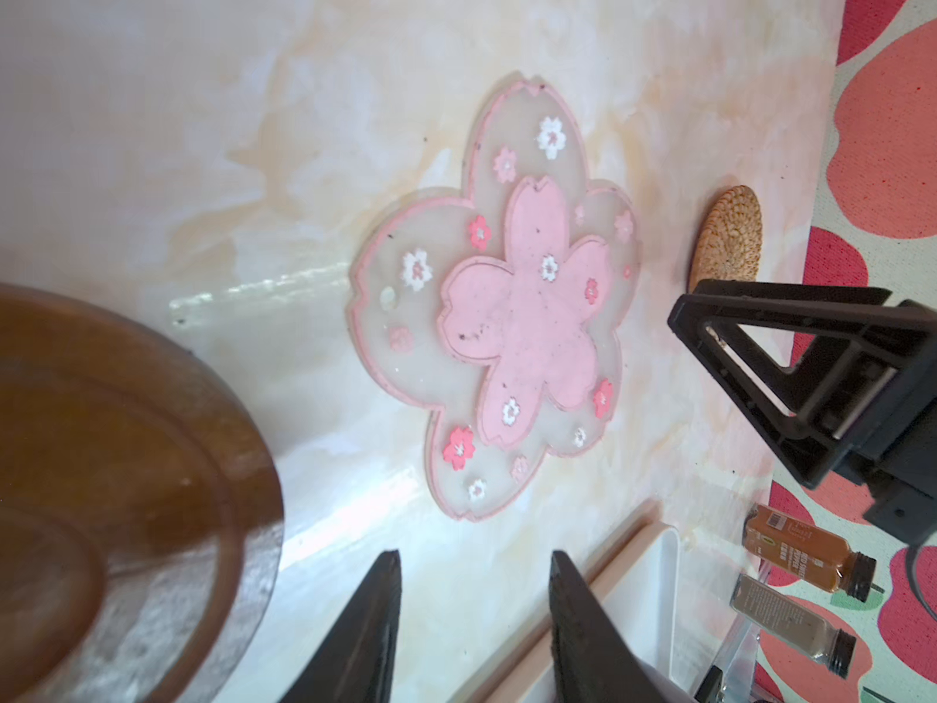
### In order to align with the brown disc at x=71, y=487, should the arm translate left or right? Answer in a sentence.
Aligning the TCP with the brown disc at x=71, y=487 requires a shift to the left.

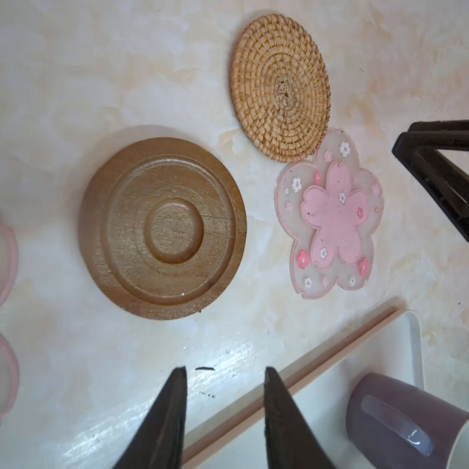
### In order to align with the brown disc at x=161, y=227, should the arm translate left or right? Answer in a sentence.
Aligning the TCP with the brown disc at x=161, y=227 requires a shift to the left.

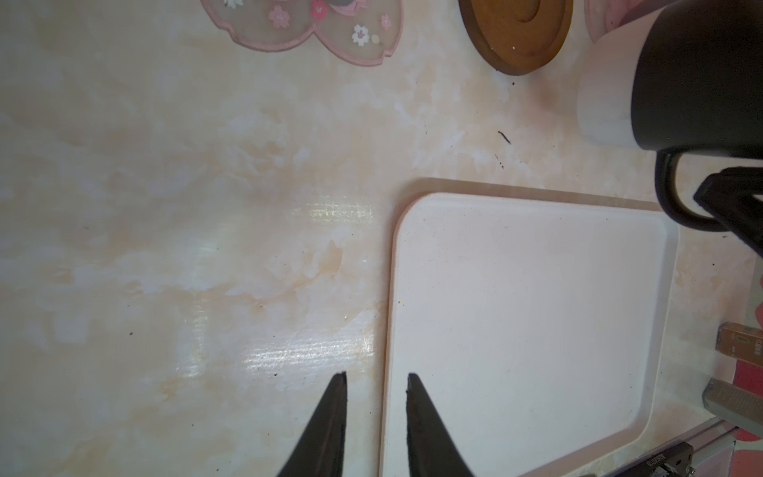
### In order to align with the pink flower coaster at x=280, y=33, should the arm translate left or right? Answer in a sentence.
Aligning the TCP with the pink flower coaster at x=280, y=33 requires a shift to the left.

